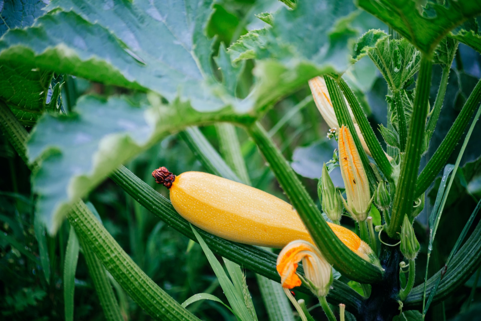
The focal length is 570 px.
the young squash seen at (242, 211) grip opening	5.1 cm
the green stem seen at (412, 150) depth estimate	42.9 cm
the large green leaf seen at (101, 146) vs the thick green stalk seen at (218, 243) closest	the large green leaf
